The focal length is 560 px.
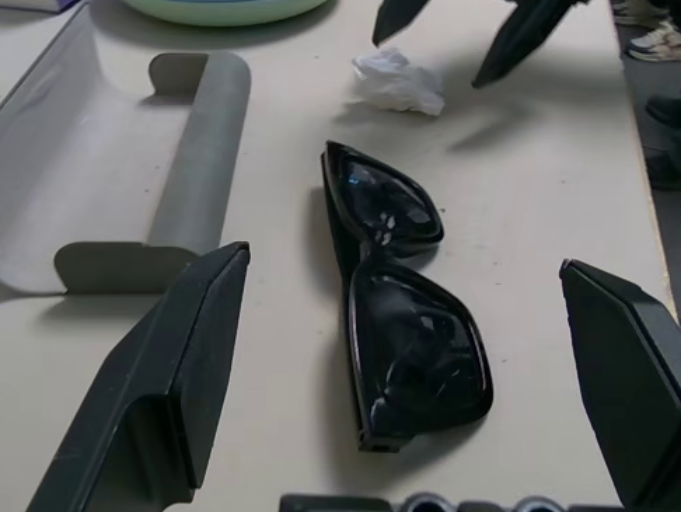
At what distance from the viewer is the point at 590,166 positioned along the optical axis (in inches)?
11.16

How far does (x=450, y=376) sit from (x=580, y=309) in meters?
0.09

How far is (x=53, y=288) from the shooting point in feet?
0.74

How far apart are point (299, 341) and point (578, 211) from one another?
0.15 meters

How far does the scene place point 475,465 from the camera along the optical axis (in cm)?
17.8

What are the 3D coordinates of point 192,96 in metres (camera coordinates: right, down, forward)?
(-0.088, -0.095, 0.330)

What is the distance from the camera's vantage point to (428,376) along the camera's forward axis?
19.1 cm

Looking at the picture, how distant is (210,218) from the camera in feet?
0.77

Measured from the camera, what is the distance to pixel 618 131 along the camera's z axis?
1.002 feet

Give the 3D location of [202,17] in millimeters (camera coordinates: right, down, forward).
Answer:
(-94, -163, 375)

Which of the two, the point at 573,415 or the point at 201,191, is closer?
the point at 573,415

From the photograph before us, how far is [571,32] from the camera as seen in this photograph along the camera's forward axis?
0.39m

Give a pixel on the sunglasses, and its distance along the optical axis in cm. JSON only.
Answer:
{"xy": [407, 324], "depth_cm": 20.2}

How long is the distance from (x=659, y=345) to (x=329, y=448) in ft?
0.40

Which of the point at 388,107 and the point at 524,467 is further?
the point at 388,107

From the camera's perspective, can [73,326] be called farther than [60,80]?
No

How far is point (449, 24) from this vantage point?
39.7 cm

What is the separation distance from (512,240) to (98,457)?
0.688ft
